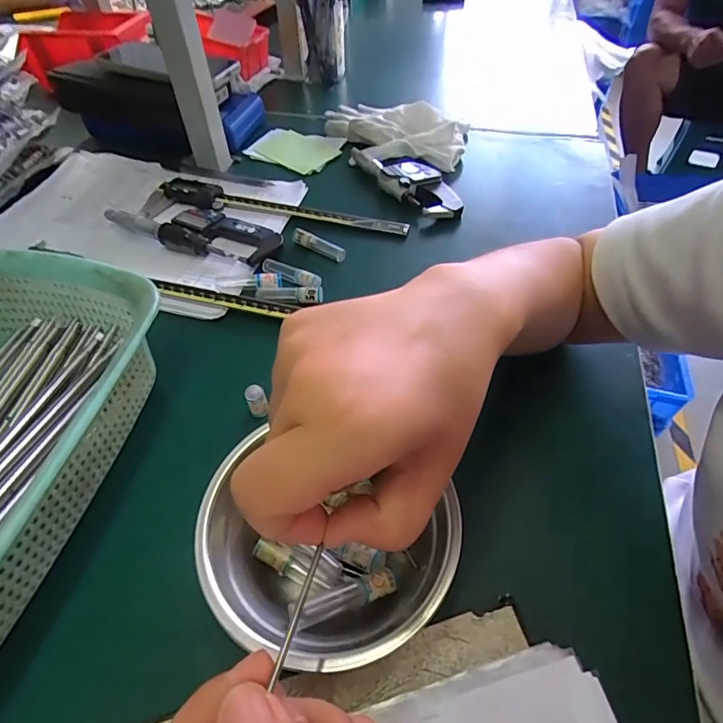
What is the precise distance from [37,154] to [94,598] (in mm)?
497

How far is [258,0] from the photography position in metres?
0.924

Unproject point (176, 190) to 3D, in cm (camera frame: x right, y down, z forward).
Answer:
(-19.6, -18.1, 48.4)

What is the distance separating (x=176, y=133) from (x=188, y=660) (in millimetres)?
498

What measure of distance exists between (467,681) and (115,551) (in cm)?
21.5

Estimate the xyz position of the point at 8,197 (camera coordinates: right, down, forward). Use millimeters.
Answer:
(-375, -175, 486)

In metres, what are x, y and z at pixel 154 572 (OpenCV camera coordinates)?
(-0.123, 0.125, 0.272)

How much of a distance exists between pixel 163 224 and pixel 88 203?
12.0 cm

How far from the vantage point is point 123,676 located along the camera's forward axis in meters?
0.235

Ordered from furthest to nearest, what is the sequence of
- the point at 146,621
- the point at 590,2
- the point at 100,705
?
the point at 590,2 > the point at 146,621 > the point at 100,705

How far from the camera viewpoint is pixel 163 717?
0.220 metres

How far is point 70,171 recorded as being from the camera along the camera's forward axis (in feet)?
1.701

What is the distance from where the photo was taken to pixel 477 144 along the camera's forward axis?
547 millimetres

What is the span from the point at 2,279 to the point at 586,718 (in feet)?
1.433

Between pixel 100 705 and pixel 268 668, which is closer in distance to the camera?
pixel 268 668

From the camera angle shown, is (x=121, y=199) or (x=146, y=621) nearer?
(x=146, y=621)

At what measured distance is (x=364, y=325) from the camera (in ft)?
0.540

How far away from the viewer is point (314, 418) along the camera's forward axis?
0.458 ft

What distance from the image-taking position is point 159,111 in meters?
0.489

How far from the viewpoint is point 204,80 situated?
456mm

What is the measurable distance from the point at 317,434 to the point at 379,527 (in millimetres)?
45

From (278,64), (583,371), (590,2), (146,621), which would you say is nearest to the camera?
(146,621)
